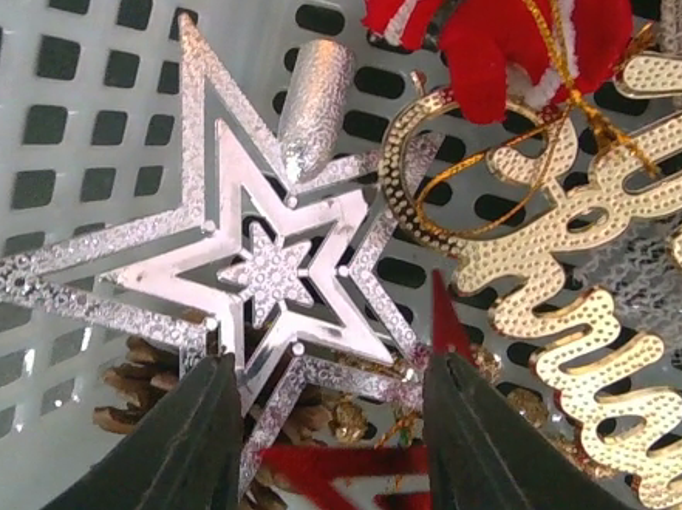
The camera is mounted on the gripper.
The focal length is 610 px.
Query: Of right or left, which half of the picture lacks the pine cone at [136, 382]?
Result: right
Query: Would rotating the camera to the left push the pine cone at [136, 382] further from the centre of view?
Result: no
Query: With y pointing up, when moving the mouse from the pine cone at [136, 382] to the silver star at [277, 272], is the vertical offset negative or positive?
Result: positive
